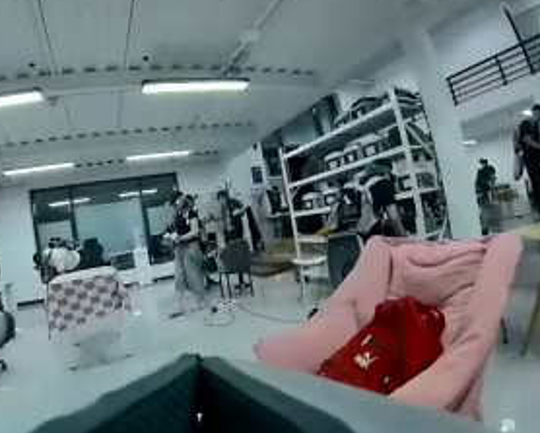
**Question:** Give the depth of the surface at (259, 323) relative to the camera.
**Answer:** 300 cm

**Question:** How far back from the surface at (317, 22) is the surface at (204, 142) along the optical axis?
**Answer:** 223 cm

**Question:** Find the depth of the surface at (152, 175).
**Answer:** 500 cm

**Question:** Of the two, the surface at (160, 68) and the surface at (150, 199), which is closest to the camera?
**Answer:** The surface at (160, 68)

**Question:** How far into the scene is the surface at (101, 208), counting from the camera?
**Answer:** 455 cm

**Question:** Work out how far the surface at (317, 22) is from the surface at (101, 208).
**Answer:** 431 cm

